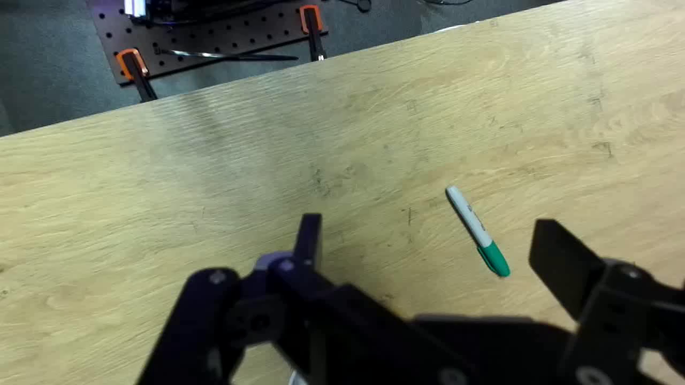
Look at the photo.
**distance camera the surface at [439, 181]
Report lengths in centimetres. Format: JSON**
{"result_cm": 47.7}

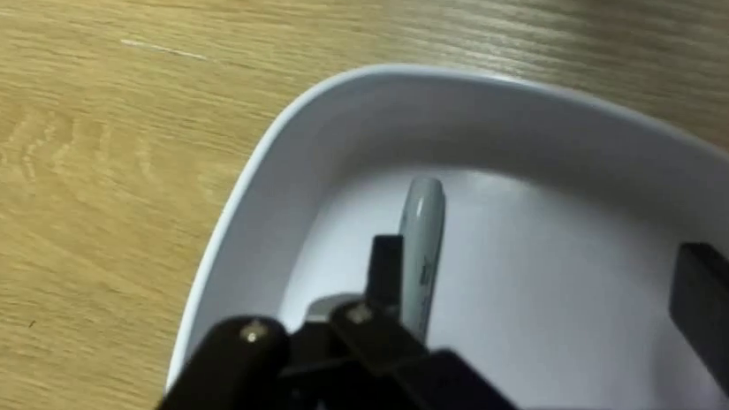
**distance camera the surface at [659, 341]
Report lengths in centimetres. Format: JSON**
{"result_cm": 22.5}

